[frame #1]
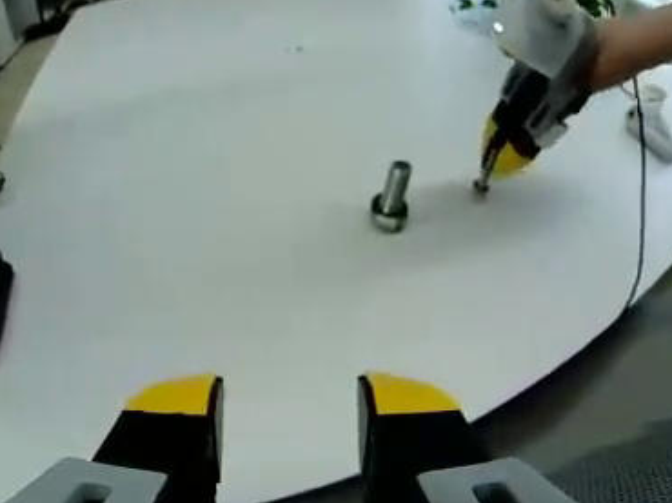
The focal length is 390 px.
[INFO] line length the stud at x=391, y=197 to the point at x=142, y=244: 0.23 m.
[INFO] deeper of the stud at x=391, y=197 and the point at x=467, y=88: The point at x=467, y=88.
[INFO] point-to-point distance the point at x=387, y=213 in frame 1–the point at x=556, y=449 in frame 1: 0.26 m.
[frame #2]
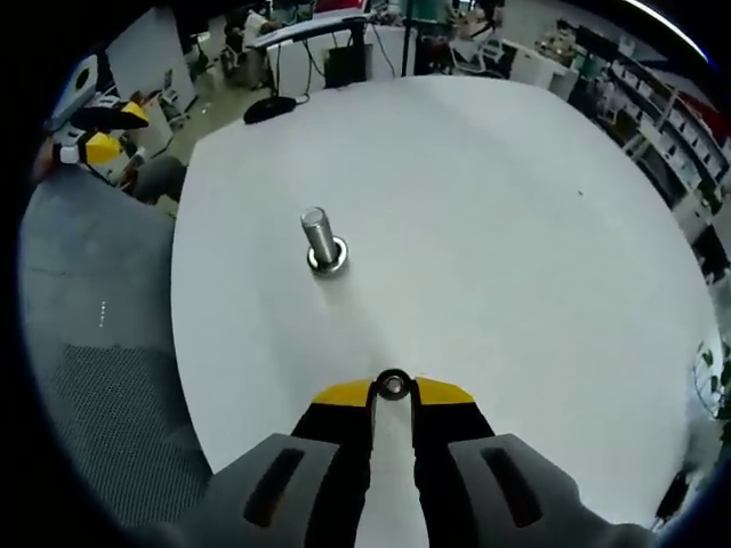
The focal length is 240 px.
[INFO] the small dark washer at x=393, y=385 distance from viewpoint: 0.11 m.
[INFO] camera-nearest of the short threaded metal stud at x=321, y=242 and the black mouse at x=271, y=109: The short threaded metal stud.
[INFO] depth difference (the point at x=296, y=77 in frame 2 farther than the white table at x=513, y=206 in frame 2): 1.12 m.
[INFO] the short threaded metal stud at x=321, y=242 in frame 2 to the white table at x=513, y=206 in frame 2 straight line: 0.23 m.
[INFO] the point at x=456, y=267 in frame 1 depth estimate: 0.34 m.
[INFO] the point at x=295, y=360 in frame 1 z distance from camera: 0.27 m.
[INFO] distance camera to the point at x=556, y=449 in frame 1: 0.25 m.
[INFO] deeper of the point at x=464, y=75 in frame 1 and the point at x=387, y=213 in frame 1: The point at x=464, y=75 in frame 1.
